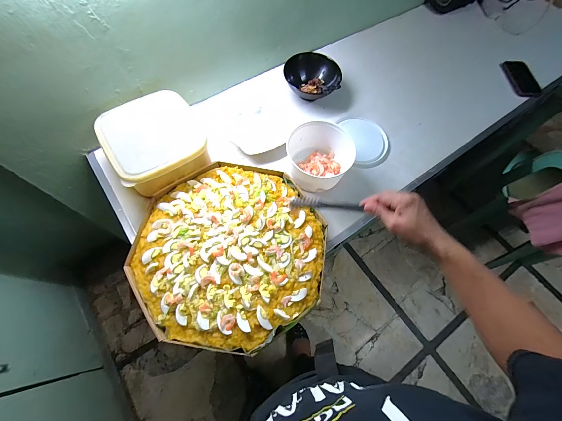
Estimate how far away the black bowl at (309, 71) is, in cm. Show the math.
Edge pixels: (283, 75), (342, 75)
Physical size ≈ 17.2 cm
Apparent size = 342 − 283 = 59 px
Focal length ≈ 260 px
Depth = focal length × physical size / apparent size = 260 × 17.2 / 59 = 75.8 cm
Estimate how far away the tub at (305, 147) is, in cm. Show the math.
Edge pixels: (320, 120), (320, 191)
Physical size ≈ 18.3 cm
Apparent size = 191 − 120 = 71 px
Depth = focal length × physical size / apparent size = 260 × 18.3 / 71 = 67.0 cm
